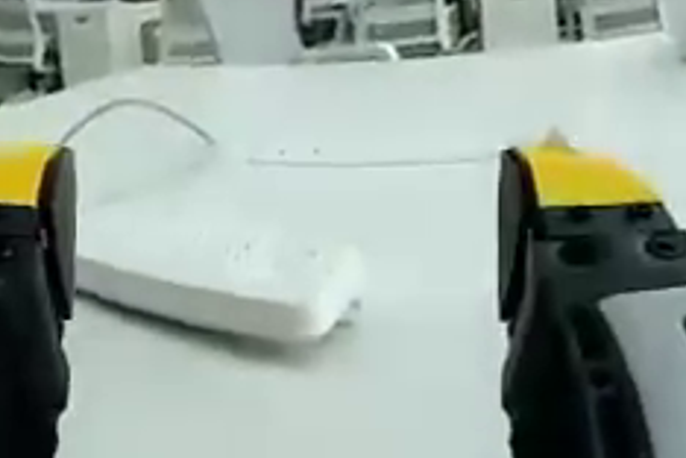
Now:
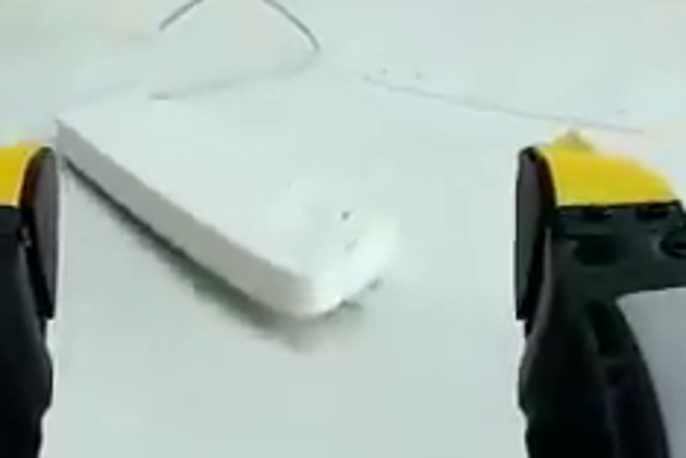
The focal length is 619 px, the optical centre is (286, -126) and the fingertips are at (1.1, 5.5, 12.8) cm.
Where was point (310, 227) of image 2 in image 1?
[283, 272]
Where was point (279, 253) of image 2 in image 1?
[268, 291]
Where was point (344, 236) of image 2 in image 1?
[321, 267]
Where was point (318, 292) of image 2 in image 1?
[316, 314]
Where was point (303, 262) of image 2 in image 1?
[294, 292]
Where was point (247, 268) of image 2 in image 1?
[246, 311]
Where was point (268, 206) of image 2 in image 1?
[244, 261]
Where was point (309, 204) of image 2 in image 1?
[274, 253]
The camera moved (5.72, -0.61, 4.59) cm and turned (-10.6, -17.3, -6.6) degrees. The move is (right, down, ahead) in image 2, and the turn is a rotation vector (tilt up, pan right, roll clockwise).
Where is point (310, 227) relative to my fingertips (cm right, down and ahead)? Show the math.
In image 1: (283, 272)
Lens distortion: too large to triangulate
Depth ≈ 24.5 cm
Right of the camera ≈ 1.1 cm
Down from the camera ≈ 15.8 cm
Offset = (right, down, depth) - fingertips = (1.1, 15.8, 24.5) - (1.1, 5.5, 12.8) = (0.0, 10.3, 11.7) cm
Between the fingers? no
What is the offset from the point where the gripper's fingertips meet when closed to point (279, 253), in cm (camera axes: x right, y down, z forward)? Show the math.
In image 1: (268, 291)
Lens distortion: too large to triangulate
Depth ≈ 22.3 cm
Right of the camera ≈ -0.3 cm
Down from the camera ≈ 15.8 cm
Offset = (right, down, depth) - fingertips = (-0.3, 15.8, 22.3) - (1.1, 5.5, 12.8) = (-1.4, 10.3, 9.5) cm
Between the fingers? no
